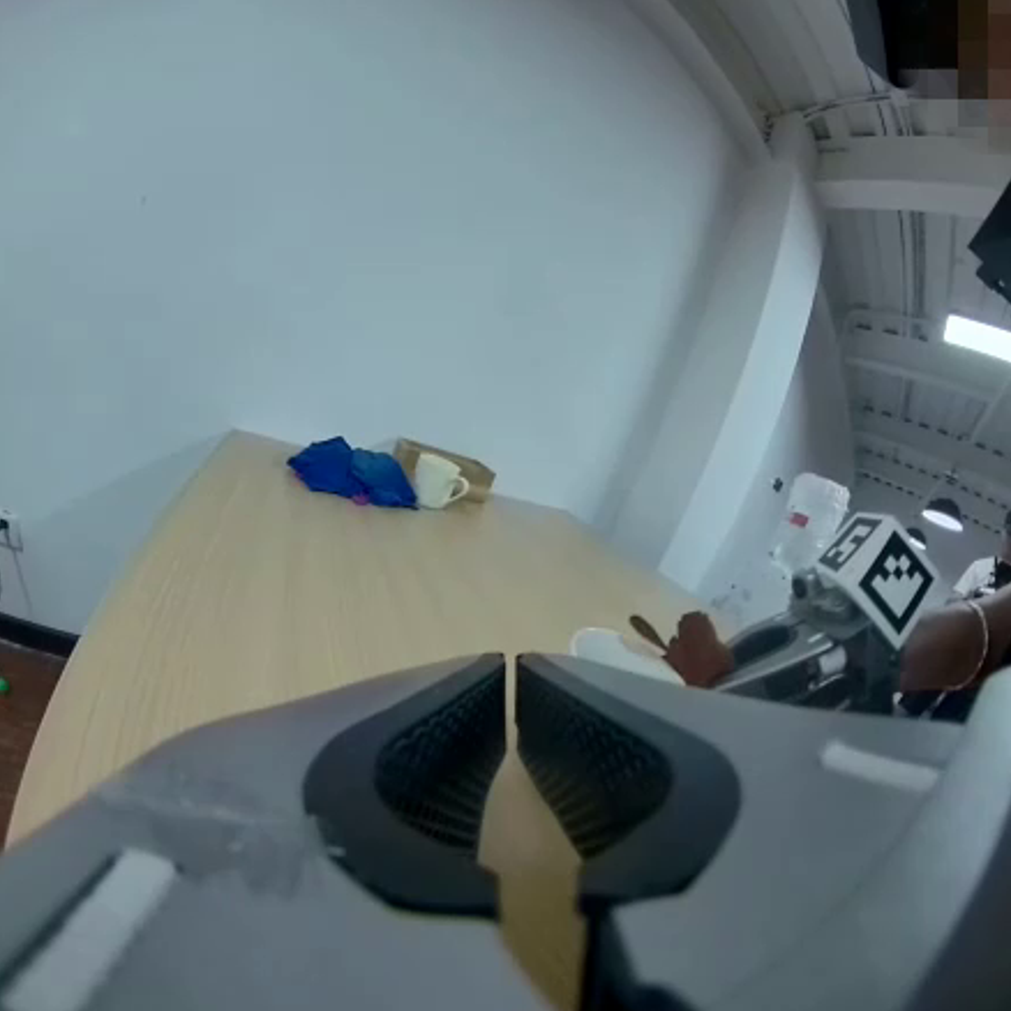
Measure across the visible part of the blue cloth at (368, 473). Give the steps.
Actual size ≈ 20.9 cm
Opposite edges: (293, 455), (409, 483)
Size in the image = √((409 − 293)² + (483 − 455)²) = 119 px
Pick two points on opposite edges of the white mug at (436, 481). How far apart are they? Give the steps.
Actual size ≈ 10.4 cm
Opposite edges: (421, 454), (448, 502)
Size in the image = √((448 − 421)² + (502 − 454)²) = 55 px
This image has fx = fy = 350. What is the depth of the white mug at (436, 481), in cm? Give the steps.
Distance from the camera = focal length × actual size ÷ size in the image = 350 × 10.4 ÷ 55 = 66.2 cm
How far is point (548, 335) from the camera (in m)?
0.868
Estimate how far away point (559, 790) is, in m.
0.074
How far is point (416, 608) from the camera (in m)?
0.345
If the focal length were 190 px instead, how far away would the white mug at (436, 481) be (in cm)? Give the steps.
Distance from the camera = focal length × actual size ÷ size in the image = 190 × 10.4 ÷ 55 = 35.9 cm
